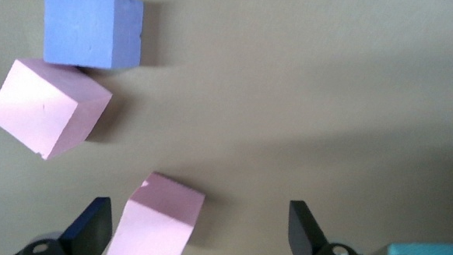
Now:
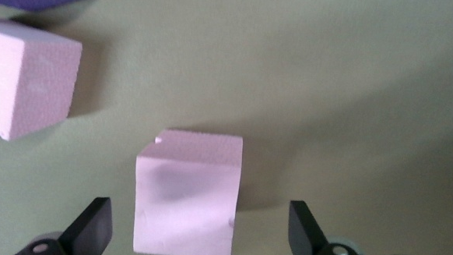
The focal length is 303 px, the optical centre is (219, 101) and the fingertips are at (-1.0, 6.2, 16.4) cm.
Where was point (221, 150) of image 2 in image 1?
[186, 206]
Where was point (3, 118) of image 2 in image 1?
[47, 145]
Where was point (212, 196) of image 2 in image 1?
[169, 237]
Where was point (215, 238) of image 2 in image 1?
out of view
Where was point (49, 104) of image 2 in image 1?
[77, 134]
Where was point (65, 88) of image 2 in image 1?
[91, 123]
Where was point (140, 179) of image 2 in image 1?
[125, 214]
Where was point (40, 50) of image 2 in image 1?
[84, 106]
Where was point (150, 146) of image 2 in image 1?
[139, 189]
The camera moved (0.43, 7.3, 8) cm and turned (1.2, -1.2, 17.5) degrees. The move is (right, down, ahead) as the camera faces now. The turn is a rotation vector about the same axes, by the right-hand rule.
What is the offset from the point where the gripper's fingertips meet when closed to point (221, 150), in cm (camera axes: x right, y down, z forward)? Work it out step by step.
In image 1: (186, 206)
Lens distortion: small
With the camera's turn undone = (186, 206) rotated by (-1.2, 1.2, -17.5) degrees = (226, 217)
Parallax in y = 217 - 150 = 67 px
Pixels from centre = 217 - 101 = 116 px
Depth = (focal length × move down - pixels from centre × move ahead) / parallax = (303 × 7.3 - 116 × 8) / 67 = (2211.9 - 928) / 67 = 1283.9 / 67 = 19.2 cm
Right of the camera = (x - centre x) × depth / focal length = (221 - 219) × 19.2 / 303 = 0.1 cm
Down from the camera = (y - centre y) × depth / focal length = (150 - 101) × 19.2 / 303 = 3.1 cm
Offset = (right, down, depth) - fingertips = (0.1, 3.1, 19.2) - (-1.0, 6.2, 16.4) = (1.1, -3.1, 2.8) cm
Would the fingertips close on that exact spot? no
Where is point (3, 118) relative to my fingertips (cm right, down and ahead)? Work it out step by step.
In image 1: (47, 145)
Lens distortion: small
With the camera's turn undone = (47, 145) rotated by (-1.2, 1.2, -17.5) degrees = (76, 199)
Parallax in y = 199 - 118 = 81 px
Pixels from centre = 199 - 101 = 98 px
Depth = (focal length × move down - pixels from centre × move ahead) / parallax = (303 × 7.3 - 98 × 8) / 81 = (2211.9 - 784) / 81 = 1427.9 / 81 = 17.6 cm
Right of the camera ≈ -12.7 cm
Down from the camera ≈ 1.0 cm
Offset = (right, down, depth) - fingertips = (-12.7, 1.0, 17.6) - (-1.0, 6.2, 16.4) = (-11.7, -5.2, 1.2) cm
Would the fingertips close on that exact spot? no
